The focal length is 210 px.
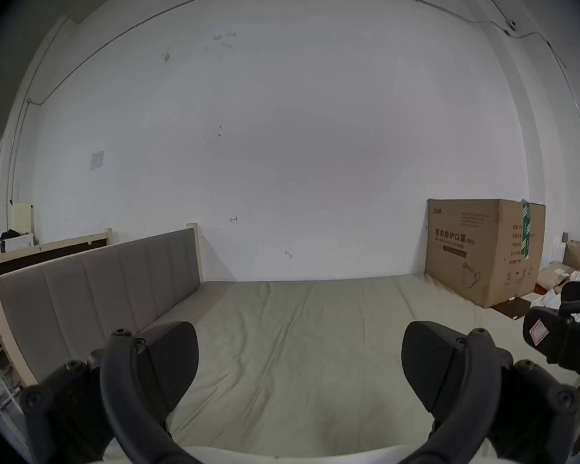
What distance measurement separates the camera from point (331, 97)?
1.11 meters

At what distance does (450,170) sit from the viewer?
109.9 centimetres

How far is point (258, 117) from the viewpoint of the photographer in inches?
45.36

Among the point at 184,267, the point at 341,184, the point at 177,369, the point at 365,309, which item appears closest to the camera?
the point at 177,369

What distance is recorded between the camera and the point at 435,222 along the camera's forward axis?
1.08m

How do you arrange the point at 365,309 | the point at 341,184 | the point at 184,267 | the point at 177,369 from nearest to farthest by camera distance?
the point at 177,369 < the point at 365,309 < the point at 184,267 < the point at 341,184

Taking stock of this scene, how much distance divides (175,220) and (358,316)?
1227 mm

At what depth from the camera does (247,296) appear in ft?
3.33

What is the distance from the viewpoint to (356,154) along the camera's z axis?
1.15 metres

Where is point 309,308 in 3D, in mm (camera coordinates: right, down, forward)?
(84, 339, 864)

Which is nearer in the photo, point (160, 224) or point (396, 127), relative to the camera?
point (396, 127)

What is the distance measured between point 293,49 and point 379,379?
1815mm

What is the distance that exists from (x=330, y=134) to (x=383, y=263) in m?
0.87

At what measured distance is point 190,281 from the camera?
1.08 metres

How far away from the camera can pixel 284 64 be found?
3.593ft

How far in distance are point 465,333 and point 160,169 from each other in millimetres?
1878

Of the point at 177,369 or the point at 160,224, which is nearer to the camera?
the point at 177,369

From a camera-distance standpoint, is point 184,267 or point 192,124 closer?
point 184,267

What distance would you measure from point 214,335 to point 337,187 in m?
1.00

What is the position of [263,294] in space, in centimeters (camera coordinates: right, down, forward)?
(-14.1, 32.8, 103.4)

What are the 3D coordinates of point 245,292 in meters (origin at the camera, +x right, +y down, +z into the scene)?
(-0.240, 0.329, 1.069)

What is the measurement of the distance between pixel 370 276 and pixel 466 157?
45.43 inches

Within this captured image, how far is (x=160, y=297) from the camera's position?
798mm
